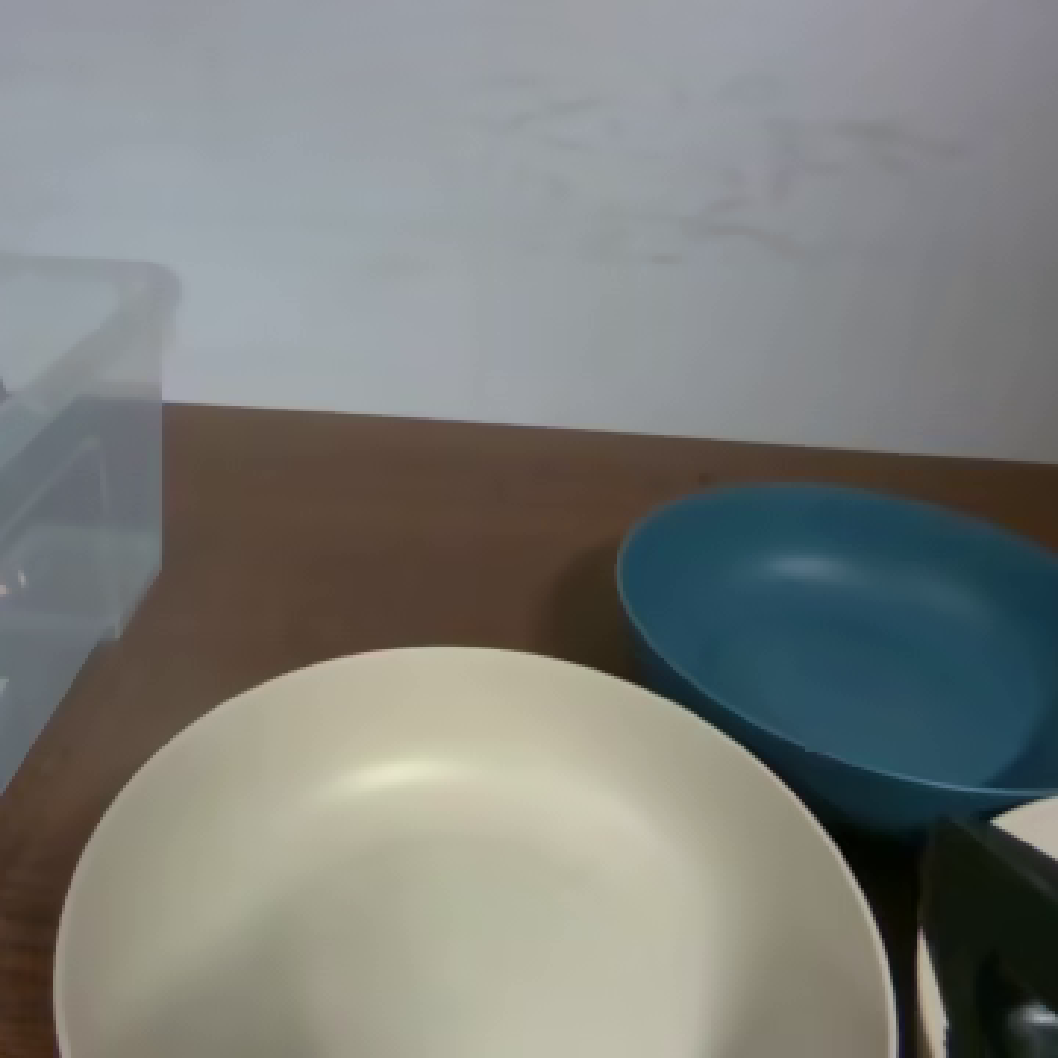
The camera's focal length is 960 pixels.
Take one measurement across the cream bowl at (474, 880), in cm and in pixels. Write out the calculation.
True size ≈ 19.8 cm
Edges: (83, 852), (839, 852)
Apparent size = 839 − 83 = 756 px
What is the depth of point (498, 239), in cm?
57.6
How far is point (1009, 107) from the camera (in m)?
0.517
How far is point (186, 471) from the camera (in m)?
0.546
